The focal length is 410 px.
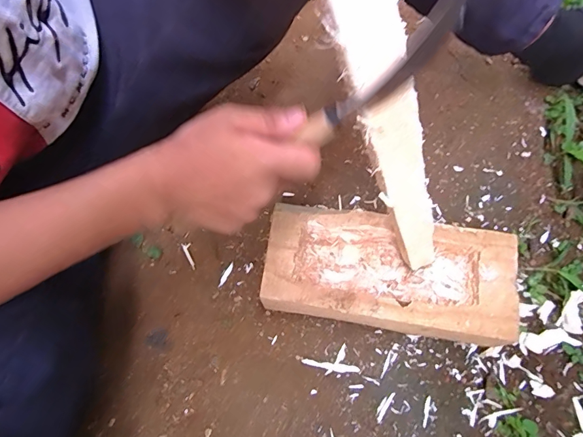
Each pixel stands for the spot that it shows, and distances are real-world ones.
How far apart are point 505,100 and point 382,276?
346 millimetres

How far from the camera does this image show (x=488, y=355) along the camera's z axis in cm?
46.1

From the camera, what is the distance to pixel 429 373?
45.0cm

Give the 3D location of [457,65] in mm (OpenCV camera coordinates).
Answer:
(258, -237, 641)

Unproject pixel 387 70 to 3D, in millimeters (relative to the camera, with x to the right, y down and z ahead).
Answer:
(70, -108, 300)

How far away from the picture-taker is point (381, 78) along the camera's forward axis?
0.303m

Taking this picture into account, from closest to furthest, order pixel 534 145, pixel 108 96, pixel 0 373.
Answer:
pixel 0 373, pixel 108 96, pixel 534 145

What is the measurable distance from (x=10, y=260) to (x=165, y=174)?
11.2 centimetres

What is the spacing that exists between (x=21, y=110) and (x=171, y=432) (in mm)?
350

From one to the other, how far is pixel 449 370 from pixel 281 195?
0.283 m

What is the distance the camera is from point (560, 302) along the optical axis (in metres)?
0.469

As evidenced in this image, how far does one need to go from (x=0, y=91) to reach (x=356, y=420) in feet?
1.373

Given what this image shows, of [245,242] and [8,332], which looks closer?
[8,332]

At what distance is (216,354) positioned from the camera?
18.21 inches

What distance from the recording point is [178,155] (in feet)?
0.954

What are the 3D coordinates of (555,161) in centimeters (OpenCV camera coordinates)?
(34.5, -7.5, 54.1)

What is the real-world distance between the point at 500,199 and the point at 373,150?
271mm

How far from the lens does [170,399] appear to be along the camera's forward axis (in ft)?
1.454

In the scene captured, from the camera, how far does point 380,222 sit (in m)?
0.453

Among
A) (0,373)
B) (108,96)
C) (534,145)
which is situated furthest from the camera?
(534,145)

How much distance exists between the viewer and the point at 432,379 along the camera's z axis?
448 millimetres

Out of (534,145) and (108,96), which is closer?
(108,96)
